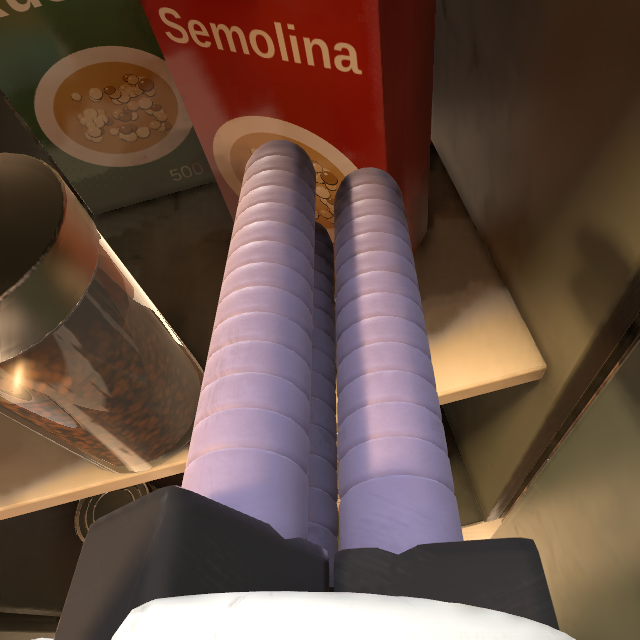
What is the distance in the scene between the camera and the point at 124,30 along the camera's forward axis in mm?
292

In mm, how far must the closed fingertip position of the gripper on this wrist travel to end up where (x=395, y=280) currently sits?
49

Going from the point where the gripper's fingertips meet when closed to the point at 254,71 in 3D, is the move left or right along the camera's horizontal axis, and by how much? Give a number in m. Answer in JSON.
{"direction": "left", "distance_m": 0.027}

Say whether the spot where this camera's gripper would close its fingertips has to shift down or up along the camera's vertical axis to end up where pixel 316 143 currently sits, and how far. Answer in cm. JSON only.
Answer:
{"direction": "up", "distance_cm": 4.7}

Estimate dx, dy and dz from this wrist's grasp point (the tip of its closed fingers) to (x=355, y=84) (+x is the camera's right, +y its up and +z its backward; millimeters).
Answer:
(14, 57, -65)

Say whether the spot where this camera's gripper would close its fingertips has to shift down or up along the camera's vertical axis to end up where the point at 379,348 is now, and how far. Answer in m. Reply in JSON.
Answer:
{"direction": "down", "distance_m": 0.038}

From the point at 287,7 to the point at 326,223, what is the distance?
116 mm

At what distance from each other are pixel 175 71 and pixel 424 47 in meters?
0.114

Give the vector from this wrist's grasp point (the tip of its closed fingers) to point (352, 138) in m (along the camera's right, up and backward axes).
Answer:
(0.015, 0.045, -0.089)

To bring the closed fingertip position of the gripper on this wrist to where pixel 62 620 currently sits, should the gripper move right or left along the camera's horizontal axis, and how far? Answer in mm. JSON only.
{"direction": "left", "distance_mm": 25}

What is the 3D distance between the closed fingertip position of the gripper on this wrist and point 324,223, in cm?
15.2

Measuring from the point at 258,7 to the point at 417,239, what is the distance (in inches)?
6.54

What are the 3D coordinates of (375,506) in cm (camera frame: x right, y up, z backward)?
(0.7, -2.4, -6.9)

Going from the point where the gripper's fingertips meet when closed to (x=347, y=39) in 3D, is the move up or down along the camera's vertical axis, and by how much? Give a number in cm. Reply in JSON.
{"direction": "up", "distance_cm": 6.7}

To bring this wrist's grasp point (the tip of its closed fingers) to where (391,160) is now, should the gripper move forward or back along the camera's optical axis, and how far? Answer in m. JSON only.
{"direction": "forward", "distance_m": 0.095}

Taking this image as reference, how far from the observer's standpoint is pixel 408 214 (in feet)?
0.937

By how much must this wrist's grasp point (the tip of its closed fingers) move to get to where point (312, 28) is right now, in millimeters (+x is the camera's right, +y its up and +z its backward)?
(-2, 73, -54)

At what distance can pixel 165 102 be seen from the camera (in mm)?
332

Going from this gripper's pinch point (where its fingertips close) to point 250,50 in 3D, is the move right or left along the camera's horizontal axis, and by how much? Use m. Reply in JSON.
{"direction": "left", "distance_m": 0.027}

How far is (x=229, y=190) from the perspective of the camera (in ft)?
1.003
